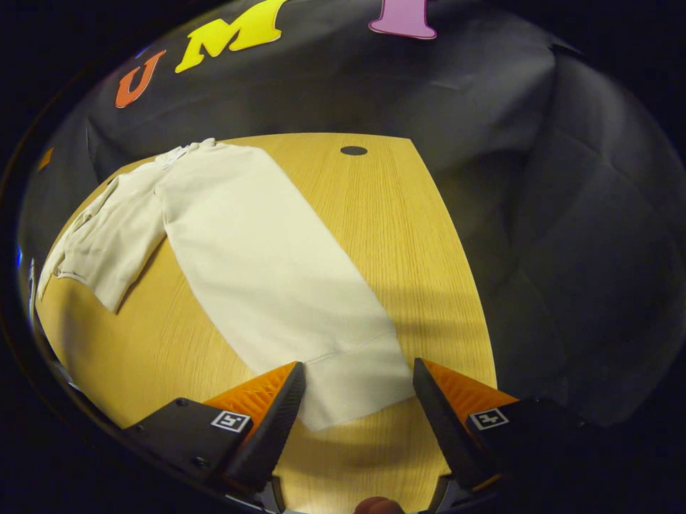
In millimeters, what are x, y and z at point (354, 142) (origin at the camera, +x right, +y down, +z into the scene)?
(20, -297, 464)

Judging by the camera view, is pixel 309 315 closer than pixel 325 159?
Yes

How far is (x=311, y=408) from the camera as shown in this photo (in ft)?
0.407

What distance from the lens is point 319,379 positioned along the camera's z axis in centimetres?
14.0

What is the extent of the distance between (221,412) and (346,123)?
67.2cm

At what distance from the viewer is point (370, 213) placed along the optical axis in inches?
10.50

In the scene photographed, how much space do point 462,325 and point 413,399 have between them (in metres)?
0.082

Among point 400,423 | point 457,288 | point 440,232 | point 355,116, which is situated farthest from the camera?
point 355,116

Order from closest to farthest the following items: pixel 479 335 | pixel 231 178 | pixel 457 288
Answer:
pixel 479 335 → pixel 457 288 → pixel 231 178

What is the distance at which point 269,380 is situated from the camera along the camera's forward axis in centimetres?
11.0

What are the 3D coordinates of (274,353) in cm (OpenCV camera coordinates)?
(-5.2, 8.1, 15.2)

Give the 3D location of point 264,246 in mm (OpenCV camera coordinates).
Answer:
(-81, -12, 225)

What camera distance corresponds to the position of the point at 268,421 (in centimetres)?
6.8

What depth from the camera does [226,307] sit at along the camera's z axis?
176mm

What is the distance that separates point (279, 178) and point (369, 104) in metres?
0.379

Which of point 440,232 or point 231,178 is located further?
point 231,178

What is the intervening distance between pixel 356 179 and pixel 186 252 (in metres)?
0.256

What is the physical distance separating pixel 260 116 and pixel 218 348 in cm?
65.6

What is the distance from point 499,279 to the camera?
1.818ft

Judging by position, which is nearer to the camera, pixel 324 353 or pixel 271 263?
pixel 324 353

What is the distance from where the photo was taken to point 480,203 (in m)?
0.626

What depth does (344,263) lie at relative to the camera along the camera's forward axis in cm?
21.4

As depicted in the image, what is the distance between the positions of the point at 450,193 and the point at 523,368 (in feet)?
2.012
